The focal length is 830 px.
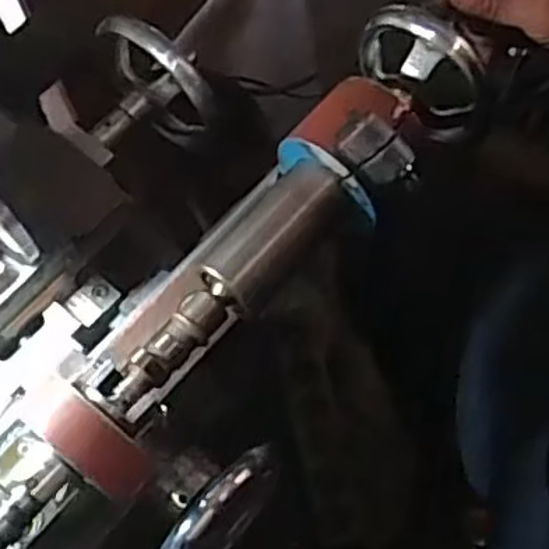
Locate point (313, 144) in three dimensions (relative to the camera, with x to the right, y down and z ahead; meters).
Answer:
(0.024, -0.079, 0.506)

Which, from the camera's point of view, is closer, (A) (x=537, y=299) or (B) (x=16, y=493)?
(B) (x=16, y=493)

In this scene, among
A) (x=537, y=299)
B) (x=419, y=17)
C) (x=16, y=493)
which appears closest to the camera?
(x=16, y=493)

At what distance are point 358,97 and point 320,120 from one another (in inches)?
1.09

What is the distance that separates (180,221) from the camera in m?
1.040

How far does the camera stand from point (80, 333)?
25.73 inches

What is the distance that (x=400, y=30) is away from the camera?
20.79 inches

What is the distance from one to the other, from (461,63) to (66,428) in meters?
0.326

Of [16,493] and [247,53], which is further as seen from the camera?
[247,53]

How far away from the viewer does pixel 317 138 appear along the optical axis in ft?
1.664

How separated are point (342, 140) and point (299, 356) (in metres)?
0.536

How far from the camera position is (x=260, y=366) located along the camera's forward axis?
98.6cm

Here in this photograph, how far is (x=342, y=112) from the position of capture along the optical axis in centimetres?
51.4

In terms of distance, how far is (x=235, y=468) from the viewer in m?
0.575

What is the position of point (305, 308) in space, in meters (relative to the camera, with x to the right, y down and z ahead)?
(0.038, 0.041, 0.998)

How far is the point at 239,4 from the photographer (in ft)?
4.586

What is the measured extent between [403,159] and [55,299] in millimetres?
315

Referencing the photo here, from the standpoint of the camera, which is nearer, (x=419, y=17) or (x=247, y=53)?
(x=419, y=17)

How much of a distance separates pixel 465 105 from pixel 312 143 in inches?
4.39

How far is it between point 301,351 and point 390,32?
1.740 feet

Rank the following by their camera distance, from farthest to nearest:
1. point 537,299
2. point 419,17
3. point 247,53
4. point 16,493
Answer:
point 247,53 > point 537,299 > point 419,17 > point 16,493

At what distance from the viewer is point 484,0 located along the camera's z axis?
20.27 inches

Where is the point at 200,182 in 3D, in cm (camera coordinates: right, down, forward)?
(-9.0, -11.3, 103.1)
